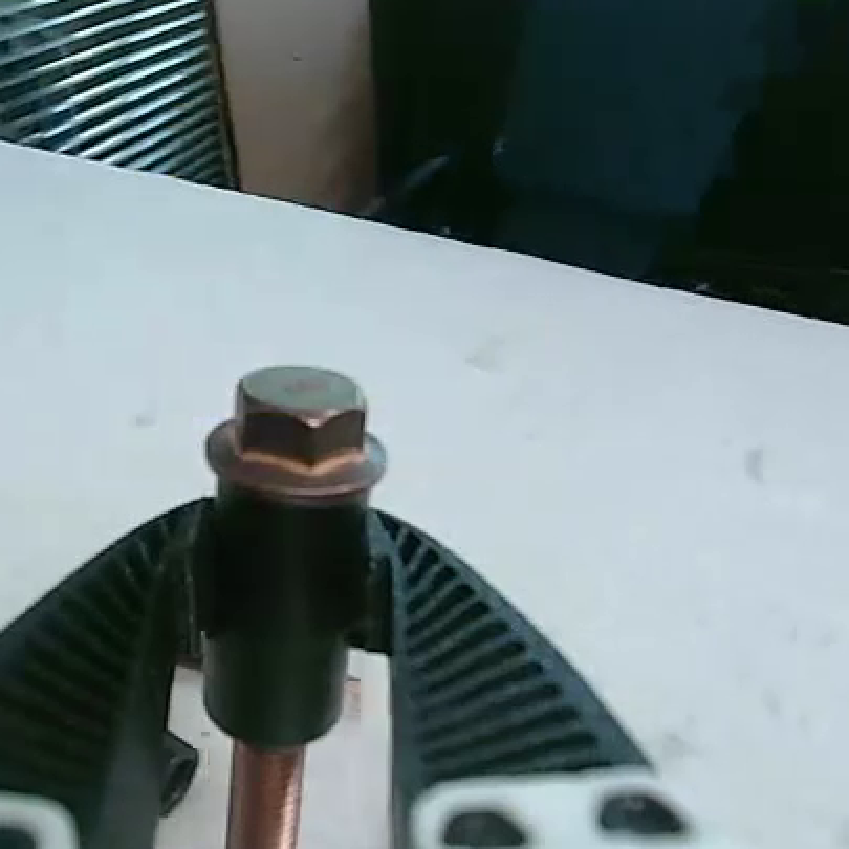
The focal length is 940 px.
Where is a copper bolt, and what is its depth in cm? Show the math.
Location: (263, 789)
Edges: (228, 811), (297, 816)
Apparent size = sqrt((297 - 228)^2 + (816 - 811)^2) = 69 px
Physical size ≈ 1.0 cm
Distance = focal length * physical size / apparent size = 940 * 1.0 / 69 = 13.6 cm
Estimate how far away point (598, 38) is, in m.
0.602
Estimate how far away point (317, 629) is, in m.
0.125
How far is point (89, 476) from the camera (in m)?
0.361
